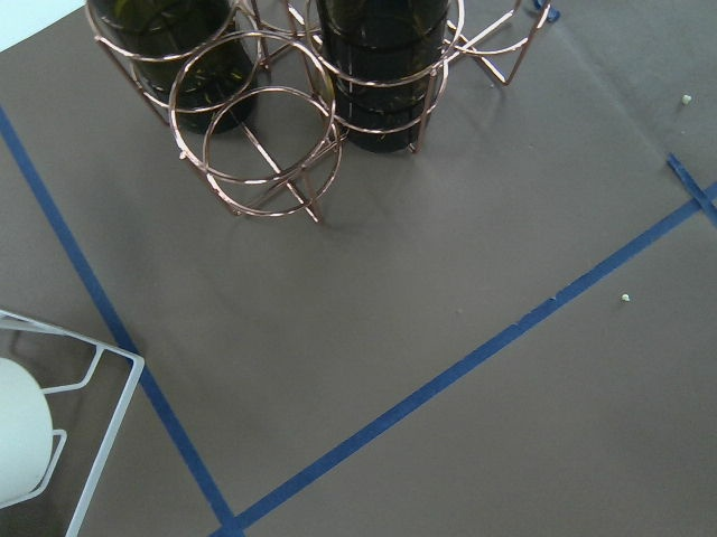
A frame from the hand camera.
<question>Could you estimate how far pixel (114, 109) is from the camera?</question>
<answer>39.5 cm</answer>
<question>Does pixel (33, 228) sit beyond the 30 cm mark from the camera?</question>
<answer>Yes</answer>
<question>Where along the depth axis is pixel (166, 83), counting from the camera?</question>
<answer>33.3 cm</answer>
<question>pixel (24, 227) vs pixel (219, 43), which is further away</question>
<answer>Pixel (24, 227)</answer>
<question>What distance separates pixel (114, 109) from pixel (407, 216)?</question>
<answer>23.6 cm</answer>
